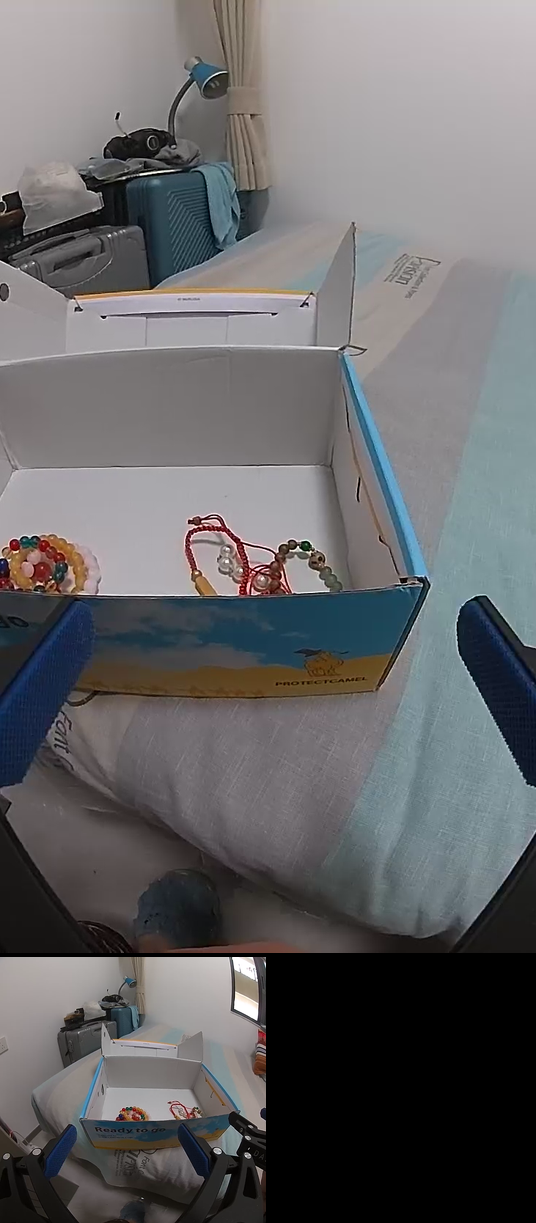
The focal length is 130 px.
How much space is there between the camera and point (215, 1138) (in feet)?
0.894

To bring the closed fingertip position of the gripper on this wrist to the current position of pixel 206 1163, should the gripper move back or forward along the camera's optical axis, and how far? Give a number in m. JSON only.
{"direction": "back", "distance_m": 0.071}

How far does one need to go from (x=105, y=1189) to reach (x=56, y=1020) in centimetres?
119.0

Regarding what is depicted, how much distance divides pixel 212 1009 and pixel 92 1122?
4.775ft

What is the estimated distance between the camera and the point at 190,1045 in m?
0.468

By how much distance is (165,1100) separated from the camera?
39.7 cm

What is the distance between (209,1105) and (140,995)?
126.3 centimetres

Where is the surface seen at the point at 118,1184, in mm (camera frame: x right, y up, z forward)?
(-54, -381, 401)

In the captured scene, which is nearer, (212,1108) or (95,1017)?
(212,1108)

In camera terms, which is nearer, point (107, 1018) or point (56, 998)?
point (56, 998)

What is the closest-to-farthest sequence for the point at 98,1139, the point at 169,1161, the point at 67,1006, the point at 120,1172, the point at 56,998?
the point at 98,1139 < the point at 169,1161 < the point at 120,1172 < the point at 56,998 < the point at 67,1006

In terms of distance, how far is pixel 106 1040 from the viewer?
0.455 metres

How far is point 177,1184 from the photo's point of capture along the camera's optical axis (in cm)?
23.9

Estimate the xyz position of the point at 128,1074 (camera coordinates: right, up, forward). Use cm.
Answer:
(-1.5, 5.0, 40.3)

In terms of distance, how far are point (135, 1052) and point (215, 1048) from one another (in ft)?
2.810

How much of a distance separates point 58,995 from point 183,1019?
3.962 feet

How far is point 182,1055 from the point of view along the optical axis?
54.9 cm

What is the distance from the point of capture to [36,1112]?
1.635 ft

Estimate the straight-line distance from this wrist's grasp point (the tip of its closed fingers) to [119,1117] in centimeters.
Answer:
18.7

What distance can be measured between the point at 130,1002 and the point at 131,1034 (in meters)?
0.514

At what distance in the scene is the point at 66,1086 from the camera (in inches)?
16.94

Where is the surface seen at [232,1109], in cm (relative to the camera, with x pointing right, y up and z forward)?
(24.3, -4.7, 23.1)

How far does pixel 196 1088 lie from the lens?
1.380 feet

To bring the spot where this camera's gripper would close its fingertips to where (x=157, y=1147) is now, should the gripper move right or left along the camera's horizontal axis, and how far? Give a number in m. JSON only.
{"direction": "right", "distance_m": 0.063}

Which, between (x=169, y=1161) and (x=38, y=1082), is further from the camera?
(x=38, y=1082)

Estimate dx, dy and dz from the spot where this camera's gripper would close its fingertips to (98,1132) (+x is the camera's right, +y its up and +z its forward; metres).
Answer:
(-0.054, -0.041, 0.083)

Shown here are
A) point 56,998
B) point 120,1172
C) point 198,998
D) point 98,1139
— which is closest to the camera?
point 98,1139
